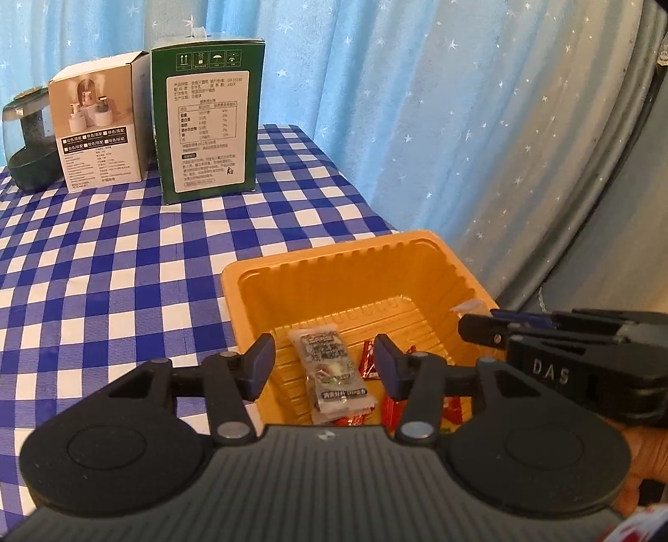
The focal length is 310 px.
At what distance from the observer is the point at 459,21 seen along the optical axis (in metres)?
0.477

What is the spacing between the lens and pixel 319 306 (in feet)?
0.924

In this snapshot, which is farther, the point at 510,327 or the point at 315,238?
the point at 315,238

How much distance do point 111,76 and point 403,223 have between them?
0.789 metres

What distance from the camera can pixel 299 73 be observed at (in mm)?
541

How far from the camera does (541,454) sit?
0.045m

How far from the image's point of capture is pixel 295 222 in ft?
1.228

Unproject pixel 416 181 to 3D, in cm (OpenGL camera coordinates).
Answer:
(21.8, 23.5, -78.3)

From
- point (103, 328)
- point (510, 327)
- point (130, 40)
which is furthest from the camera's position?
point (130, 40)

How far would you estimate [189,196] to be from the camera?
365 millimetres

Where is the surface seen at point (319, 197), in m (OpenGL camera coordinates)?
(-0.020, 0.101, -0.422)

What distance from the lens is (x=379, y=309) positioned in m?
0.309

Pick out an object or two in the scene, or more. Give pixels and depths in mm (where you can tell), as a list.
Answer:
- white box (98, 133): 307 mm
- grey sesame snack packet (334, 371): 222 mm
- bin among red-wrapped candies (367, 364)
- dark glass jar (23, 136)
- green carton (206, 123): 309 mm
- orange plastic bin (343, 267): 271 mm

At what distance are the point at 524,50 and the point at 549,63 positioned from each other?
0.123 m

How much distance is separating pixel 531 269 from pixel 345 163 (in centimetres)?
82.3

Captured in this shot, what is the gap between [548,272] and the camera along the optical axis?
98.0cm

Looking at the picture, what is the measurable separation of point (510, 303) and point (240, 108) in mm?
1221

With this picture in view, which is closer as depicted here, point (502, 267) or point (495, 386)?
point (495, 386)
